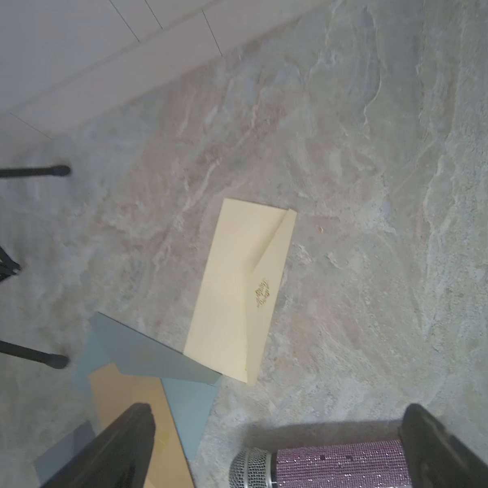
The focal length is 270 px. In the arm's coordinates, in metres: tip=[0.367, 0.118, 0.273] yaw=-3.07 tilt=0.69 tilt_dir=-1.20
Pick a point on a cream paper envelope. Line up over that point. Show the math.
Cream paper envelope: at (251, 239)
Where the gripper would land: (324, 342)
Error right in the picture ≈ -0.099 m
Error up in the picture ≈ 0.128 m
Picture right, in the arm's axes = (cos(yaw), sin(yaw)) = (cos(-3.07), sin(-3.07)) = (-0.997, -0.072)
Picture up, in the arm's axes = (-sin(yaw), cos(yaw)) = (0.072, -0.997)
Move = error right * picture right + error up * picture up = -0.099 * (-0.997, -0.072) + 0.128 * (0.072, -0.997) = (0.108, -0.120) m
Goal = tip + move = (0.367, 0.118) + (0.108, -0.120) = (0.475, -0.002) m
Length of the move = sqrt(0.108^2 + (-0.120)^2) = 0.161 m
Lined up already (within 0.02 m)? 0.161 >= 0.02, so no
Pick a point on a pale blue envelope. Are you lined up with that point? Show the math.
Pale blue envelope: at (140, 356)
Where the gripper would land: (324, 342)
Error right in the picture ≈ -0.267 m
Error up in the picture ≈ -0.027 m
Picture right, in the arm's axes = (cos(yaw), sin(yaw)) = (cos(-3.07), sin(-3.07)) = (-0.997, -0.072)
Picture up, in the arm's axes = (-sin(yaw), cos(yaw)) = (0.072, -0.997)
Move = error right * picture right + error up * picture up = -0.267 * (-0.997, -0.072) + (-0.027) * (0.072, -0.997) = (0.264, 0.046) m
Goal = tip + move = (0.367, 0.118) + (0.264, 0.046) = (0.631, 0.164) m
Length of the move = sqrt(0.264^2 + 0.046^2) = 0.268 m
Lined up (within 0.02 m)? 0.268 >= 0.02, so no
